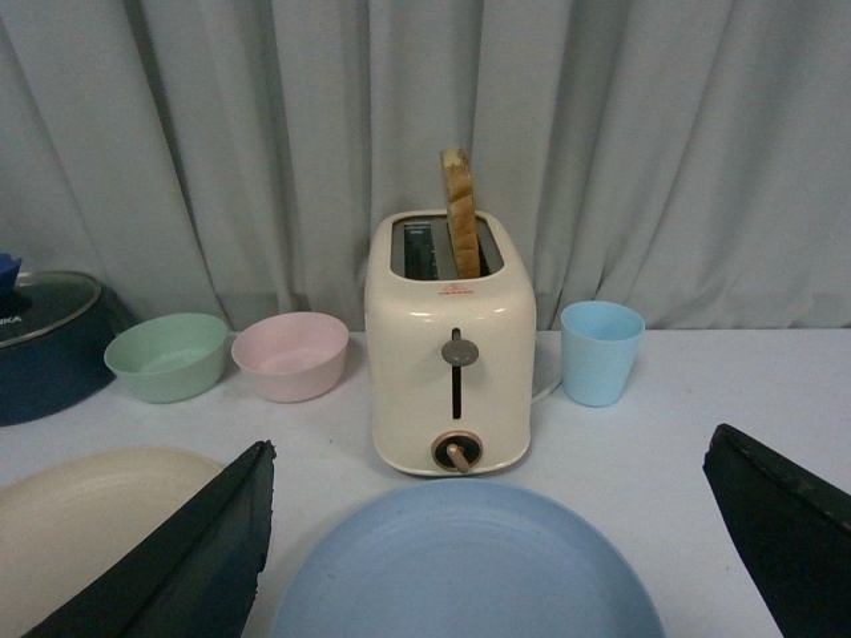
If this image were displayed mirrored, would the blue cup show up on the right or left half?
left

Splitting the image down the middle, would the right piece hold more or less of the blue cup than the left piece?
more

